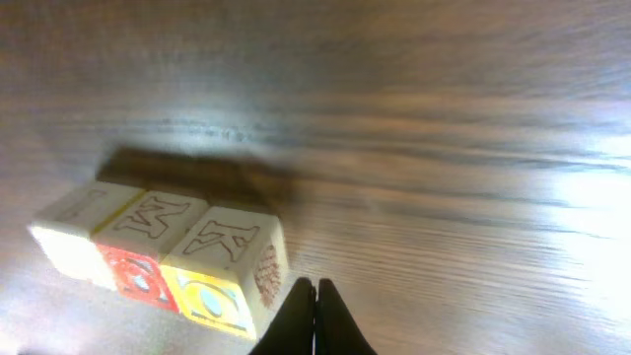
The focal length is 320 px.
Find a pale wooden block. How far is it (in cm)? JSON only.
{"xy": [64, 225], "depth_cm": 11.1}
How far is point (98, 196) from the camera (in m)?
0.124
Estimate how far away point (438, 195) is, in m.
0.088
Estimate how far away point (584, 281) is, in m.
0.088
